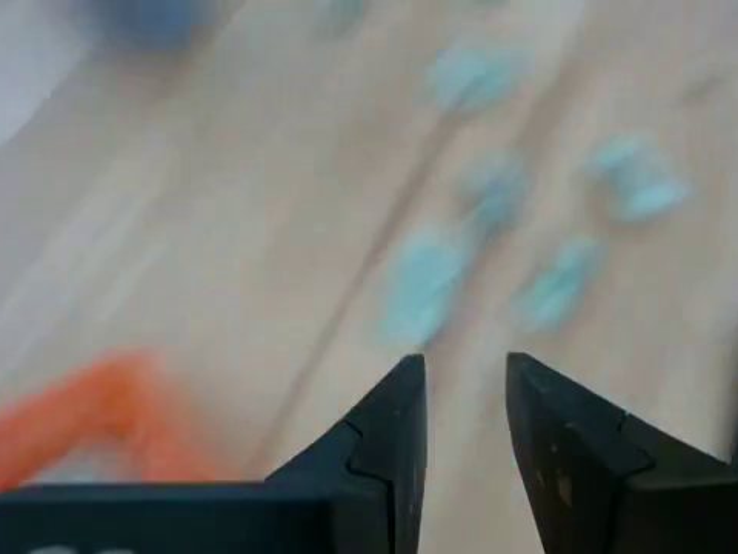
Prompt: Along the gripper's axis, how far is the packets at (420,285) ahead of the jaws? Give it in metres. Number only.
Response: 0.163

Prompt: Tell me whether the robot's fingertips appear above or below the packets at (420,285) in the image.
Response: below

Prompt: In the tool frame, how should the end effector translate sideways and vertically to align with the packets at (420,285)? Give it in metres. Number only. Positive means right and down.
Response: -0.008, 0.041

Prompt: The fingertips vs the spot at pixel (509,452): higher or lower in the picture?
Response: higher

